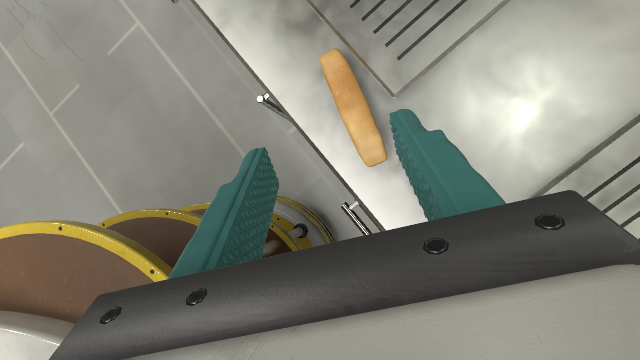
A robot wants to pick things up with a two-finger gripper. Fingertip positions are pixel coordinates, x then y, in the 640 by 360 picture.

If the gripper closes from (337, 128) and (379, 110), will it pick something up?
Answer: Yes

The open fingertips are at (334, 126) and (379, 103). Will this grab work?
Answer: Yes

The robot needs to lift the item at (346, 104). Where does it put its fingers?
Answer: [[331, 118], [376, 97]]

